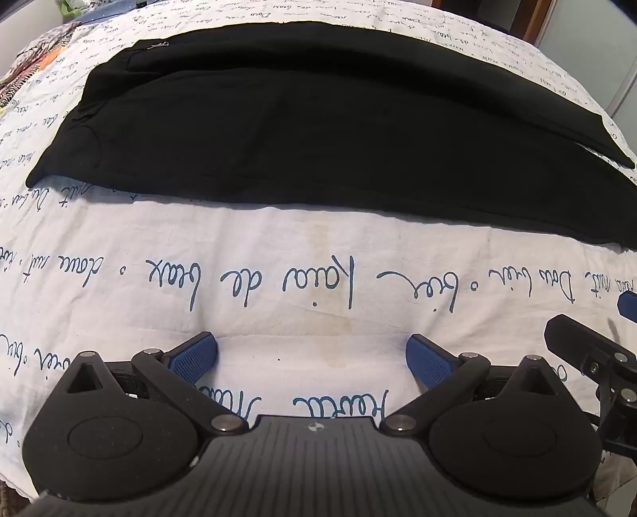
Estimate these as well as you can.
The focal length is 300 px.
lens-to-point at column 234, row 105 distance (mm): 213
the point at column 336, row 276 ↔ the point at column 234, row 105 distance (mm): 168
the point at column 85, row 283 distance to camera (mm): 142
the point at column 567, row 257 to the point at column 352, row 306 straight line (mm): 179
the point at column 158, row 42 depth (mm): 293
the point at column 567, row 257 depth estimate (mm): 167
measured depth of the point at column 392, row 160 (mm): 193
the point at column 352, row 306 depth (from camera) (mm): 148
